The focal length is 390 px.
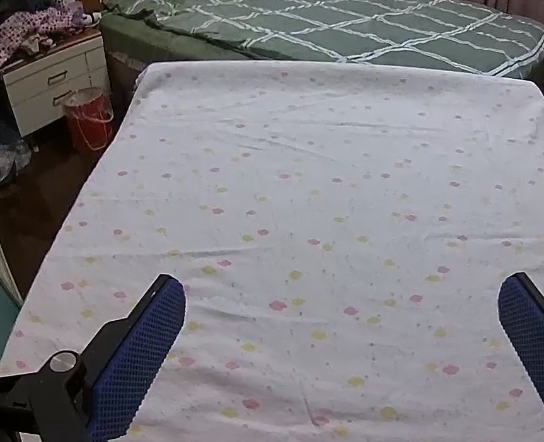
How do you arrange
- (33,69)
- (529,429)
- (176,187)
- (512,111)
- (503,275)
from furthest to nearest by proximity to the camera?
(33,69)
(512,111)
(176,187)
(503,275)
(529,429)

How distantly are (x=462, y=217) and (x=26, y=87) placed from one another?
199.1 cm

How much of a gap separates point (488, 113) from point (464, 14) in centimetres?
171.3

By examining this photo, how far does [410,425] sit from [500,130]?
1.314 ft

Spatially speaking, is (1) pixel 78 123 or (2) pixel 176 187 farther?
(1) pixel 78 123

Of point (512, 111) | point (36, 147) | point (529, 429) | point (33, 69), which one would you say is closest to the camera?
point (529, 429)

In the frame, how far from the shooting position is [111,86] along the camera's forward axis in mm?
1908

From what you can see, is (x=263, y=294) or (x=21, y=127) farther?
(x=21, y=127)

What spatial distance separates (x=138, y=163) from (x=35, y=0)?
1796 millimetres

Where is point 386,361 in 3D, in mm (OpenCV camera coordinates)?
(71, 93, 234)

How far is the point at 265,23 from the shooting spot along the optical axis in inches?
55.79

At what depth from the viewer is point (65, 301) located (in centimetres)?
27.3

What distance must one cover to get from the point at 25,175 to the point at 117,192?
173.1 cm

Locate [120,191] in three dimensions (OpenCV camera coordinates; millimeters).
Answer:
(-153, -26, 368)

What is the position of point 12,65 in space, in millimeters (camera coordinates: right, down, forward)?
(-1312, -684, 1473)

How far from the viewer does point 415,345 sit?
0.240 m

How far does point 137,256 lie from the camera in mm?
307

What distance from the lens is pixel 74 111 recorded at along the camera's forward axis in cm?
168.0

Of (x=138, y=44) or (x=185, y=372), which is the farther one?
(x=138, y=44)

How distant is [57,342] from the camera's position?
24.6 centimetres

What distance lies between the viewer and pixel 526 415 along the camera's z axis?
0.187m

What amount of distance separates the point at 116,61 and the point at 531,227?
2003 millimetres

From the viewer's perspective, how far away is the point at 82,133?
5.650 ft
